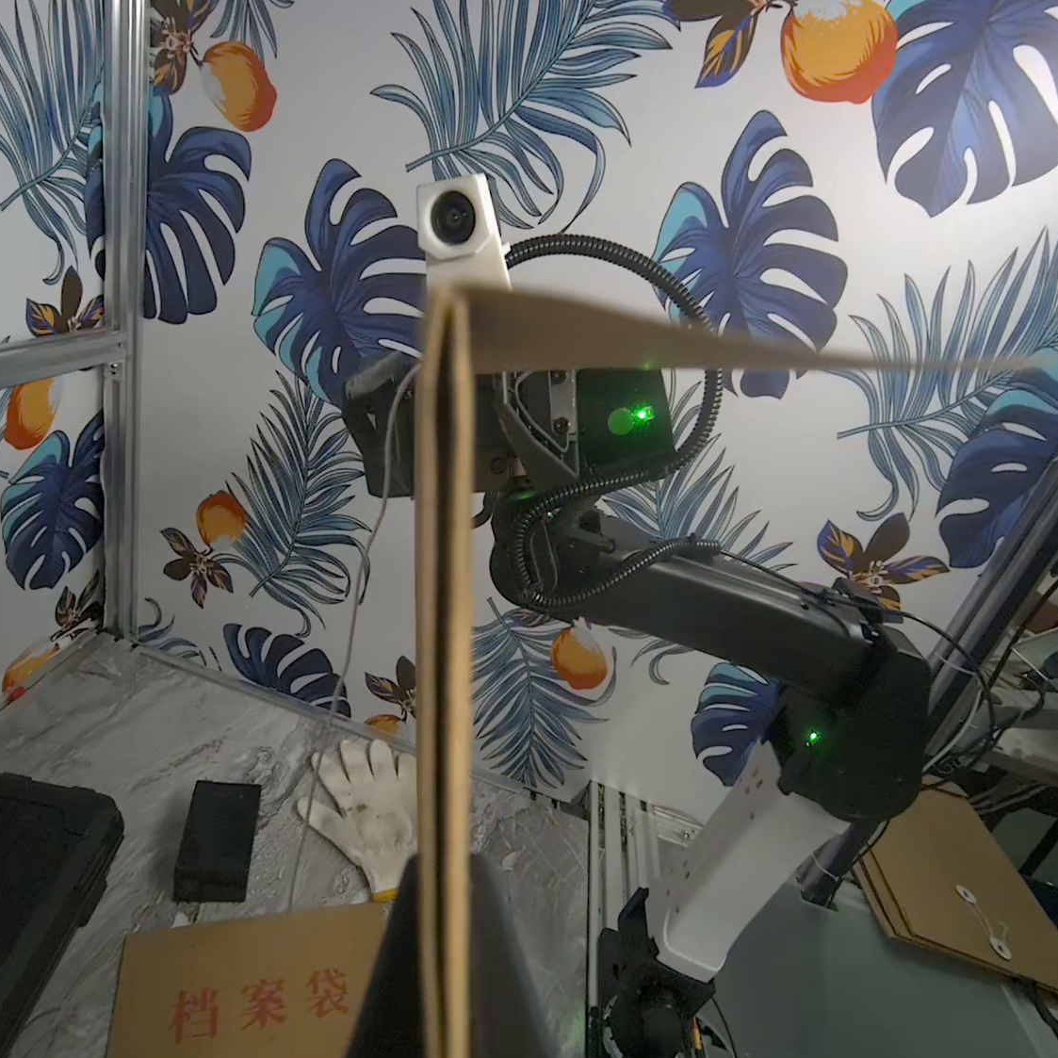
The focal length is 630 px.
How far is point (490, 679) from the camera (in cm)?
86.3
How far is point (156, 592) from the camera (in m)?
0.955
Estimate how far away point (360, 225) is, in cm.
69.3
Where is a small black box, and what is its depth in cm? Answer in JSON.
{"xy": [220, 814], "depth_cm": 66.5}
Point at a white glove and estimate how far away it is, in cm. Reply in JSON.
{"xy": [371, 779], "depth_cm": 79.9}
